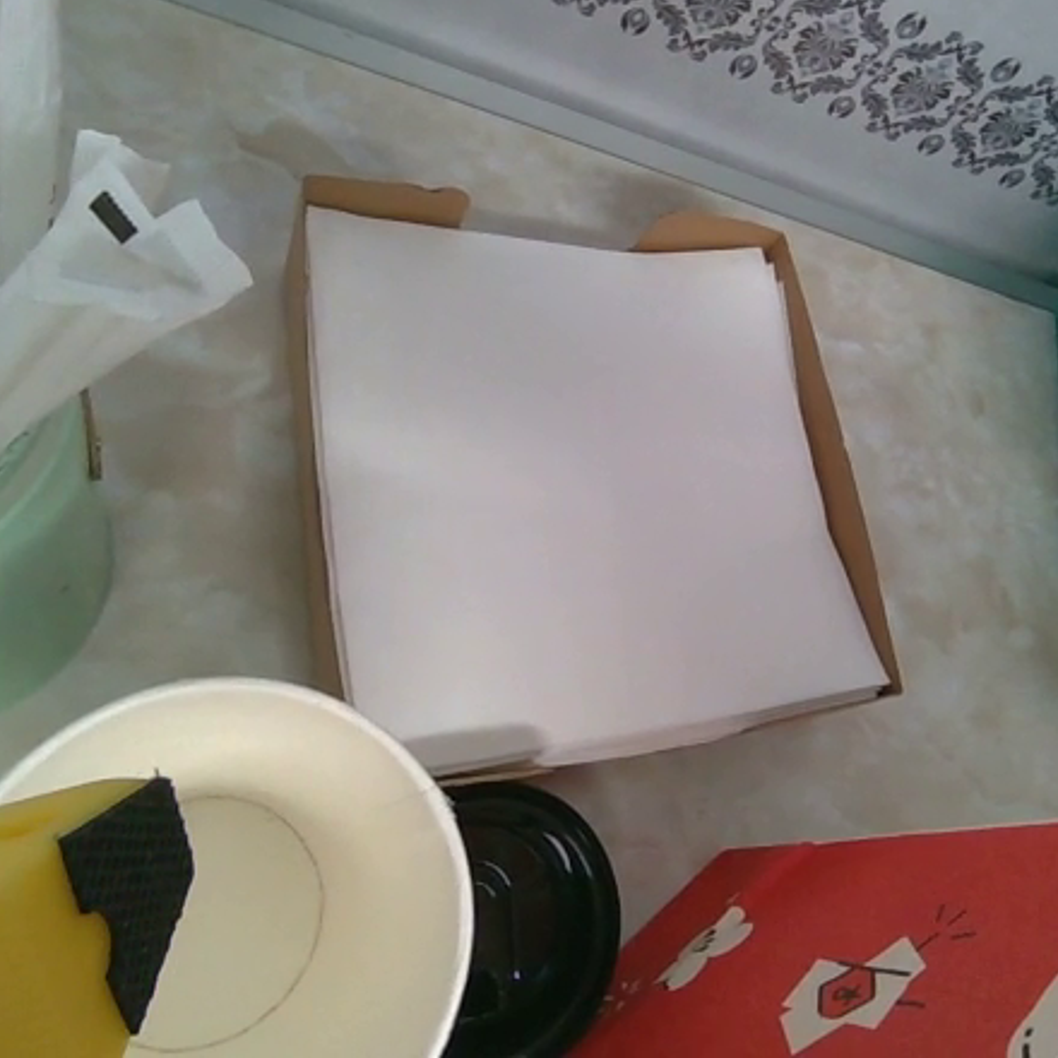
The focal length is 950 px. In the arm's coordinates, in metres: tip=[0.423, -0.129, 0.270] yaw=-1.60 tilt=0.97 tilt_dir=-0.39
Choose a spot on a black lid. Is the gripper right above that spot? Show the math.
Black lid: at (544, 883)
Spot straight below the gripper: (323, 884)
Gap right in the image ≈ 0.077 m
Gap up in the image ≈ 0.003 m
Image right, in the arm's axes = (cos(yaw), sin(yaw)) = (cos(-1.60), sin(-1.60)) = (-0.029, -1.000)
Image up, in the arm's axes = (-sin(yaw), cos(yaw)) = (1.000, -0.029)
Move = gap right × image right + gap up × image up = 0.077 × (-0.029, -1.000) + 0.003 × (1.000, -0.029) = (0.001, -0.077) m
Goal = tip + move = (0.423, -0.129) + (0.001, -0.077) = (0.424, -0.206) m
Length of the move = √(0.001² + (-0.077)²) = 0.077 m
Lined up (within 0.02 m)? 0.077 ≥ 0.02, so no
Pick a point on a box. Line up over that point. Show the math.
Box: at (383, 203)
Spot straight below the gripper: (323, 884)
Gap right in the image ≈ -0.009 m, ignoring height (the point only appears right of the landing spot because of the viewpoint)
Gap up in the image ≈ 0.235 m
Image right, in the arm's axes = (cos(yaw), sin(yaw)) = (cos(-1.60), sin(-1.60)) = (-0.029, -1.000)
Image up, in the arm's axes = (-sin(yaw), cos(yaw)) = (1.000, -0.029)
Move = gap right × image right + gap up × image up = -0.009 × (-0.029, -1.000) + 0.235 × (1.000, -0.029) = (0.235, 0.002) m
Goal = tip + move = (0.423, -0.129) + (0.235, 0.002) = (0.658, -0.127) m
Length of the move = √(0.235² + 0.002²) = 0.235 m
Lined up already (within 0.02 m)? 0.235 ≥ 0.02, so no
